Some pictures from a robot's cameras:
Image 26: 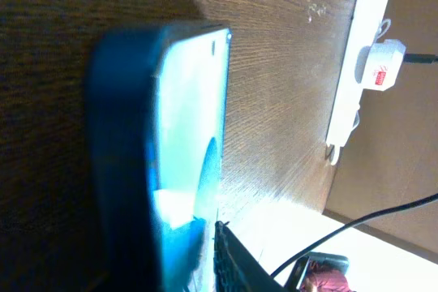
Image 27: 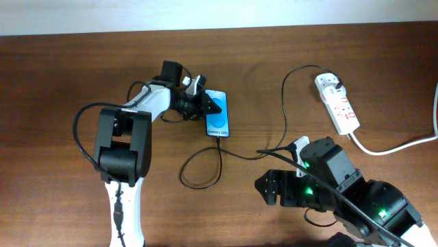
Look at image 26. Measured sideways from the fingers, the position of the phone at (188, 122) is 0.1 centimetres to the right.
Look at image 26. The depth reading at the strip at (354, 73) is 32.8 centimetres.
